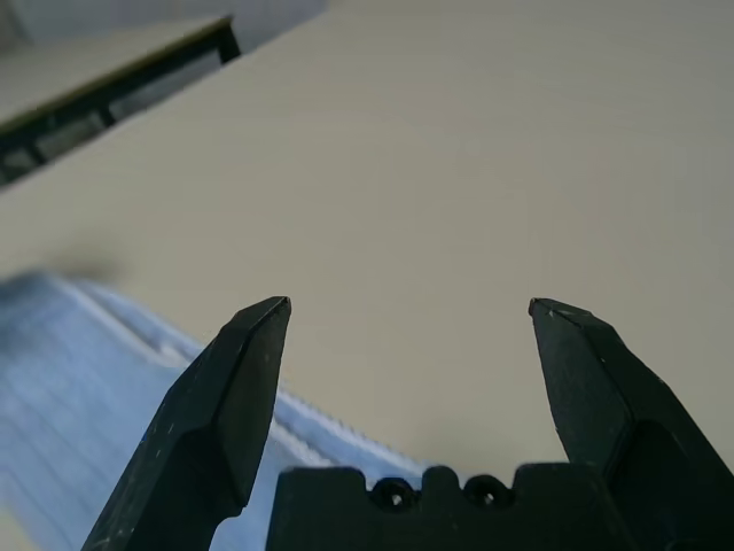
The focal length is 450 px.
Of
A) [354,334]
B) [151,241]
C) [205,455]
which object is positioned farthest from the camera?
[151,241]

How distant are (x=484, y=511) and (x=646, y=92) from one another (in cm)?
45.8

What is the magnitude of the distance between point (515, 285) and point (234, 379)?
0.676ft

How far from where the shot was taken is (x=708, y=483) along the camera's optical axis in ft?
0.21

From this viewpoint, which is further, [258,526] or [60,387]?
[60,387]

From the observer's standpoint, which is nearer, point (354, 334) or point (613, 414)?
point (613, 414)

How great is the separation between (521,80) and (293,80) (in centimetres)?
31.5

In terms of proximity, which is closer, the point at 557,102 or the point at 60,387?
the point at 60,387

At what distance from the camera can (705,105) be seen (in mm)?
363

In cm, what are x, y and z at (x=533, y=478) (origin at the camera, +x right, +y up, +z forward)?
(2.5, -2.8, 6.3)

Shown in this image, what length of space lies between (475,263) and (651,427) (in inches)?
8.21

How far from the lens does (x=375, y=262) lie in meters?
0.30

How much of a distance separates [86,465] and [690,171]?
15.88 inches

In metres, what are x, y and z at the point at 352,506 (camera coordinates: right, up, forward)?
(-0.001, -0.031, 0.060)

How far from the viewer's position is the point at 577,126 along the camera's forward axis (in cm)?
37.8

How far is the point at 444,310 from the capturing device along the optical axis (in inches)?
10.08

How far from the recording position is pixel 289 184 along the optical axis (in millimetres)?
404

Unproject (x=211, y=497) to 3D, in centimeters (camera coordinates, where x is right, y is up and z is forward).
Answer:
(-2.8, -4.2, 8.5)

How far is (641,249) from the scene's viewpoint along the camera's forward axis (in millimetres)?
260

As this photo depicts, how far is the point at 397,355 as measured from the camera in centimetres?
23.9

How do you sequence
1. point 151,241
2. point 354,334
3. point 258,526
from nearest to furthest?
1. point 258,526
2. point 354,334
3. point 151,241

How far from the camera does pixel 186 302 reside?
308mm

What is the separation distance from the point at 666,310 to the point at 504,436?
11.1 centimetres
